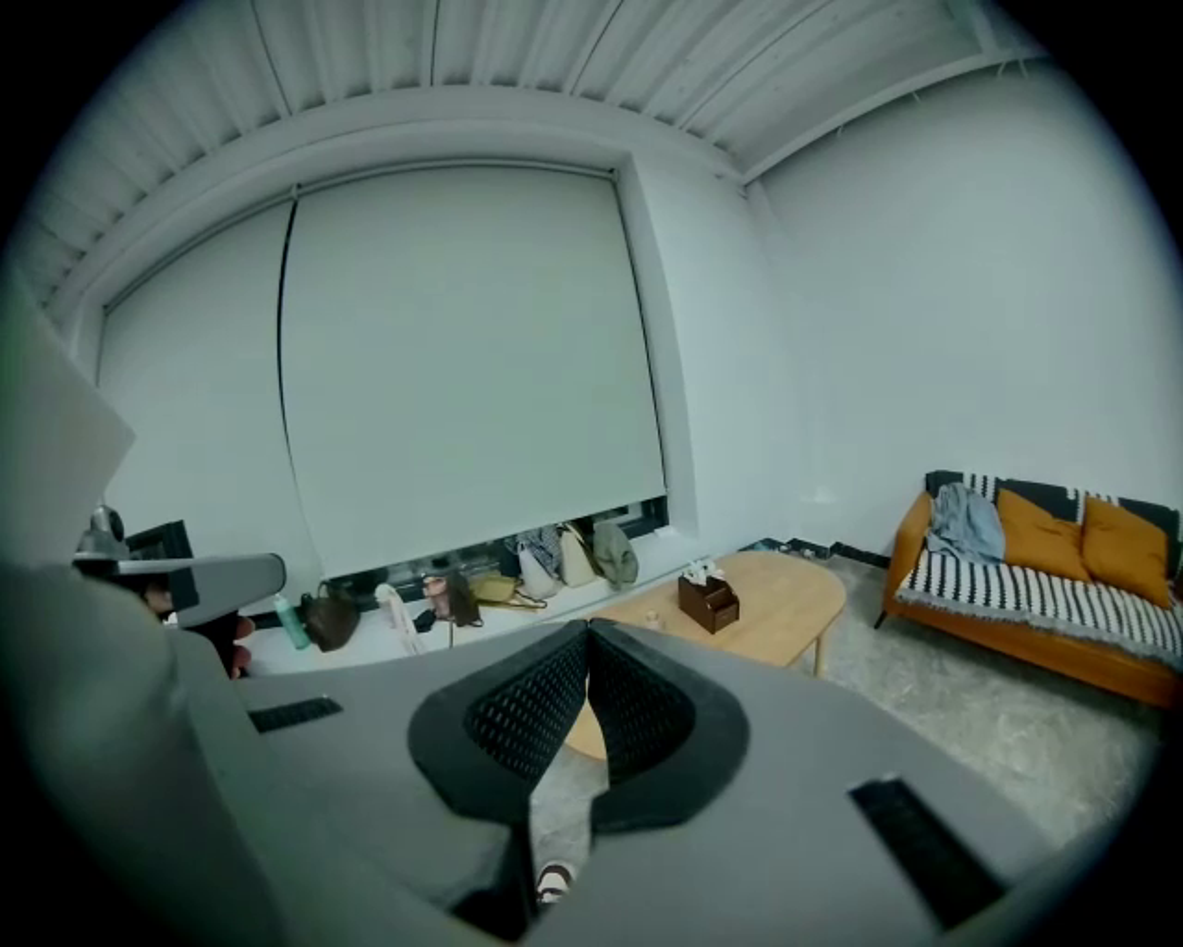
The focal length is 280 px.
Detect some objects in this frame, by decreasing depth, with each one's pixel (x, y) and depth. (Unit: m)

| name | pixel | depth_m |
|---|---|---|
| beige bag | [575, 568] | 1.140 |
| yellow handbag | [488, 590] | 1.117 |
| white roller blind | [464, 354] | 1.068 |
| dark brown handbag | [463, 602] | 0.955 |
| brown tissue box | [714, 605] | 0.724 |

